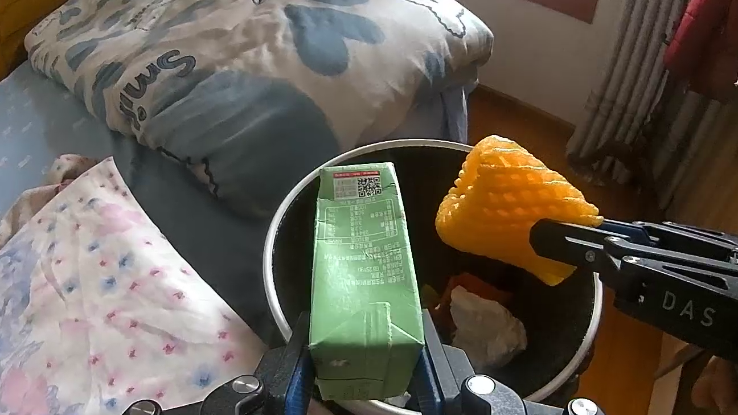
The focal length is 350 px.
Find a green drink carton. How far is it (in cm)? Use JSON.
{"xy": [367, 315], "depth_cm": 9.6}
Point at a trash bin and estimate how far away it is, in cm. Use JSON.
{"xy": [560, 318], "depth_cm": 19.5}
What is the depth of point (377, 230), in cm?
12.2
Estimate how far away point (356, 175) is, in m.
0.143
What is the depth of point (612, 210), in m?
1.076
